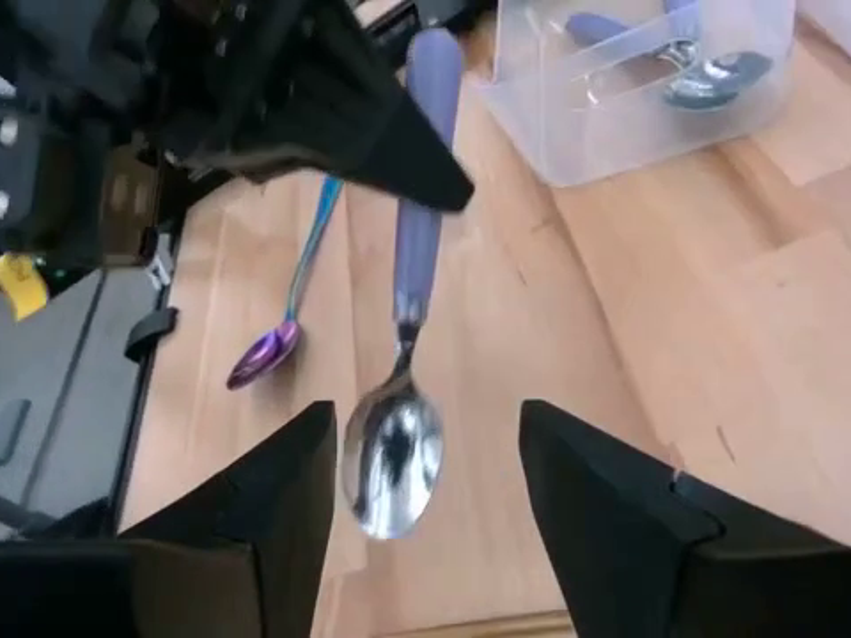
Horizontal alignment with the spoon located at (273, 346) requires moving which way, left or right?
left
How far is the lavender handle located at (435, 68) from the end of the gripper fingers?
11.5 cm
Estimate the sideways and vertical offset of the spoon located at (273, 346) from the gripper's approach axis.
left by 8.0 cm, down by 9.0 cm
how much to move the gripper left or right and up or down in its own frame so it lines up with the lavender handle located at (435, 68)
right by 0.6 cm, up by 6.7 cm
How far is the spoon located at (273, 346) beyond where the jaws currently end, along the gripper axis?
24.6 cm
